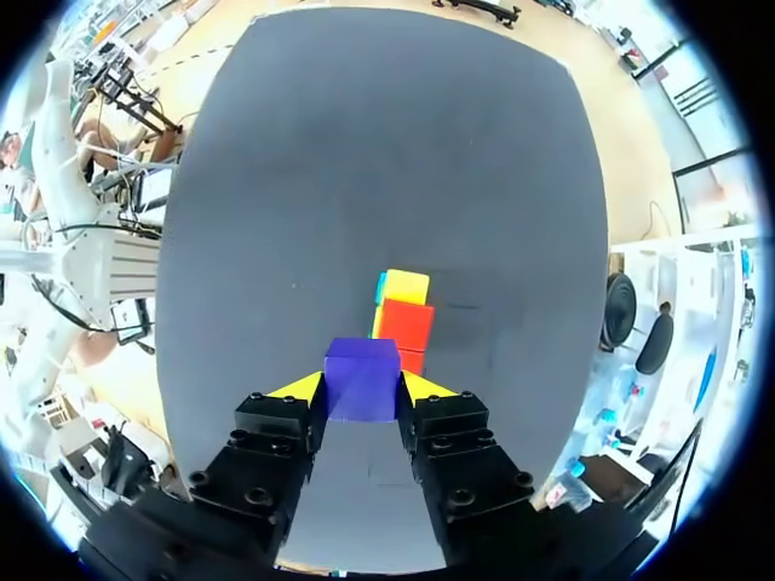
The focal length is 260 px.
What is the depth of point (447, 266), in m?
0.274
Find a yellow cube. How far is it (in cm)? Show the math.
Pixel: (407, 287)
Endpoints: (384, 285), (426, 291)
Span in the image = √((426 - 384)² + (291 - 285)²) = 42 px
Actual span ≈ 3.1 cm
Distance = focal length × actual span / span in the image = 260 × 3.1 / 42 = 19.2 cm
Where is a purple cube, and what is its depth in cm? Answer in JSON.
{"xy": [361, 369], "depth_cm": 8.9}
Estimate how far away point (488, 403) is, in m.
0.274
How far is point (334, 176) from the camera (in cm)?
27.4
